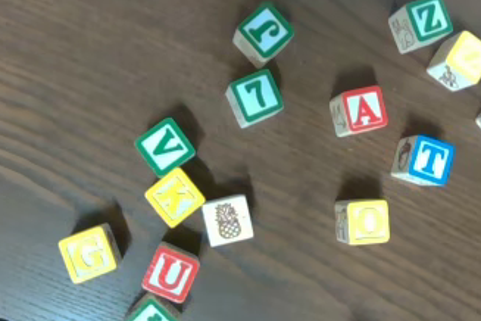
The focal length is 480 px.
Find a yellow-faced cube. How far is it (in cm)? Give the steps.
Pixel: (174, 195)
Endpoints: (161, 180), (189, 214)
Apparent span = sqrt((189 - 161)^2 + (214 - 180)^2) = 44 px
Real span ≈ 2.9 cm
Distance = focal length * real span / apparent span = 480 * 2.9 / 44 = 31.6 cm
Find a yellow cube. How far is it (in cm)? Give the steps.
Pixel: (88, 249)
Endpoints: (64, 263), (115, 244)
Apparent span = sqrt((115 - 64)^2 + (263 - 244)^2) = 54 px
Real span ≈ 3.4 cm
Distance = focal length * real span / apparent span = 480 * 3.4 / 54 = 30.2 cm
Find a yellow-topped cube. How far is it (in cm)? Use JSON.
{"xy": [465, 55], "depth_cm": 35.0}
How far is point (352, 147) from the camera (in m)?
0.369
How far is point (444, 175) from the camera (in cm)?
34.5
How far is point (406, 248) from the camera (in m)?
0.373
